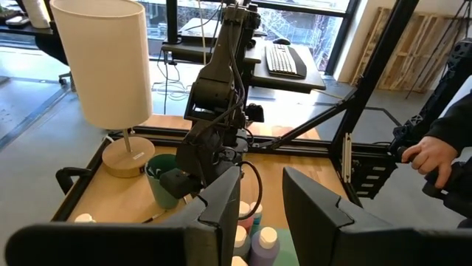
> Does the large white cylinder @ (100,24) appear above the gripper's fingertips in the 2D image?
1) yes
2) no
1
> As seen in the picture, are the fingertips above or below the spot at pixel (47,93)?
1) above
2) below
2
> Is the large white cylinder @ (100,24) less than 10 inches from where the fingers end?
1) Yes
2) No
2
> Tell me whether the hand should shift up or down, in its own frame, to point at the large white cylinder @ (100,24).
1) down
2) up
2
